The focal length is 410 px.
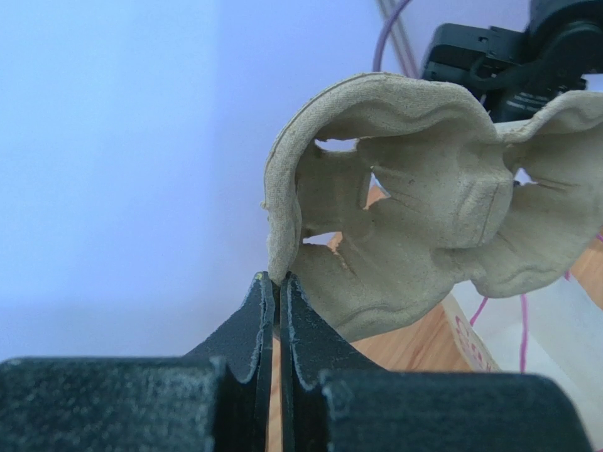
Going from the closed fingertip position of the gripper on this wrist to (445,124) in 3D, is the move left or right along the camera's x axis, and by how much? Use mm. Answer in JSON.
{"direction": "right", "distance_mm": 61}

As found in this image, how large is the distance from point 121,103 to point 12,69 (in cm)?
14.3

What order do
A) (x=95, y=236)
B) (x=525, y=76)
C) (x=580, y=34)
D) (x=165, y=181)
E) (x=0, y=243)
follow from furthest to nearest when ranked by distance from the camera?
(x=165, y=181) > (x=95, y=236) > (x=0, y=243) > (x=525, y=76) > (x=580, y=34)

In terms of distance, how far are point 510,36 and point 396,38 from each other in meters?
0.65

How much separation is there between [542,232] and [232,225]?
0.67 meters

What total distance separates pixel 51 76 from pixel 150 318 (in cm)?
43.5

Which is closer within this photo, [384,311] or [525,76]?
[384,311]

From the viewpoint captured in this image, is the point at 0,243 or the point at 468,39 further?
the point at 0,243

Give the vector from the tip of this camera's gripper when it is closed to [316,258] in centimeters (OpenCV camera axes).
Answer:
(1.5, -0.7, 2.0)

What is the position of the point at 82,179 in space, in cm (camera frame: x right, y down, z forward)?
(-33.3, -7.1, 60.2)

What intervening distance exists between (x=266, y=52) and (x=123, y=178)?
34.6 centimetres

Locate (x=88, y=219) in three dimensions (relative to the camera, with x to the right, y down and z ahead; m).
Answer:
(-0.336, -0.010, 0.625)

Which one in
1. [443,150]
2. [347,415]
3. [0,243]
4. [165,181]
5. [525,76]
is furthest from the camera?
[165,181]

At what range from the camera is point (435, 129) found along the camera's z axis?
155mm

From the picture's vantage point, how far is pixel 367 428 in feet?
0.10

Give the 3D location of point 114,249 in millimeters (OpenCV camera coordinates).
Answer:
(-314, 39, 664)

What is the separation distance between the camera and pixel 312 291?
159 millimetres

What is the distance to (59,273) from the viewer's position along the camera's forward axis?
619mm

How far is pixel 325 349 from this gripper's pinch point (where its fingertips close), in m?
0.07

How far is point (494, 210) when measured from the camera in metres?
0.17

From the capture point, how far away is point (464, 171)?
162mm

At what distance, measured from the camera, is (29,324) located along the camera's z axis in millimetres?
609

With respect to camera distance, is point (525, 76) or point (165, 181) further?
point (165, 181)

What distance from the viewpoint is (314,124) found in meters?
0.12

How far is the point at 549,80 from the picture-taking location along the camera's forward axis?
1.062 feet

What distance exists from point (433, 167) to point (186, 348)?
76.2 centimetres

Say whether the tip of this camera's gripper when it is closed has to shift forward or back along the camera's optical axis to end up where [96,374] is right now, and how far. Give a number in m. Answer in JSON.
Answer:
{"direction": "back", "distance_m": 0.118}
